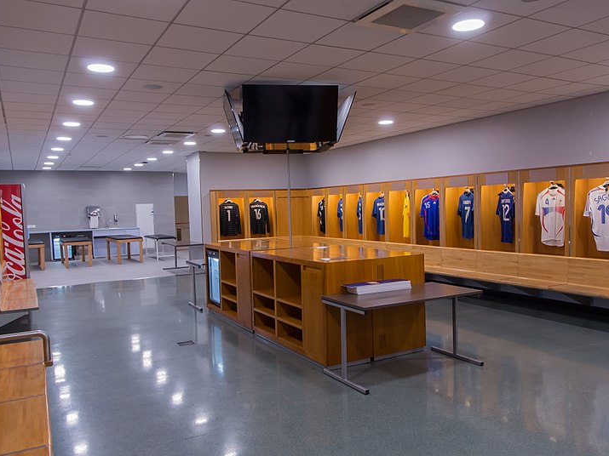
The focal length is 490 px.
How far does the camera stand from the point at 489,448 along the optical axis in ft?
9.90

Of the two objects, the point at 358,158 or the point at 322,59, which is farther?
the point at 358,158

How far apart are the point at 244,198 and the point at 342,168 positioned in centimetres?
233

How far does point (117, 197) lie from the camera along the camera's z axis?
16525 mm

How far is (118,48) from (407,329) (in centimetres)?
368

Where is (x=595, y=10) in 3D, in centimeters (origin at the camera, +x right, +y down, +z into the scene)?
(204, -152, 343)

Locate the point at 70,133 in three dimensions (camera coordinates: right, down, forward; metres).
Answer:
(-3.83, -1.55, 8.12)

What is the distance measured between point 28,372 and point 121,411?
0.75 metres

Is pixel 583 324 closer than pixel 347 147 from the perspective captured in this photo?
Yes

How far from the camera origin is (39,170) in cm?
1530

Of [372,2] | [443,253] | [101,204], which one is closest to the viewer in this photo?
[372,2]

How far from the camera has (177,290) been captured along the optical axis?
30.3ft

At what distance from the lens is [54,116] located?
661 centimetres

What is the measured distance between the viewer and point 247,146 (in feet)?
18.8

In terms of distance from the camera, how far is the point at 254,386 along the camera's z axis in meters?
4.22

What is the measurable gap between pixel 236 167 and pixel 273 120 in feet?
19.5

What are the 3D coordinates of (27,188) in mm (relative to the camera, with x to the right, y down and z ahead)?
(-8473, -1213, 15206)

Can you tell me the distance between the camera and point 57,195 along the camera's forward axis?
15.6 m

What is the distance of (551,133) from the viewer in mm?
6778

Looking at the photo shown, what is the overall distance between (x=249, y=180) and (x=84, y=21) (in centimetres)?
799

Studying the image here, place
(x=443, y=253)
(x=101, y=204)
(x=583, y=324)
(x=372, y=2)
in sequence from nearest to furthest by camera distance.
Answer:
(x=372, y=2) → (x=583, y=324) → (x=443, y=253) → (x=101, y=204)

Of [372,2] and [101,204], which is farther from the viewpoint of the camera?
[101,204]

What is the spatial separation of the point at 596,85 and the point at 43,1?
571 cm
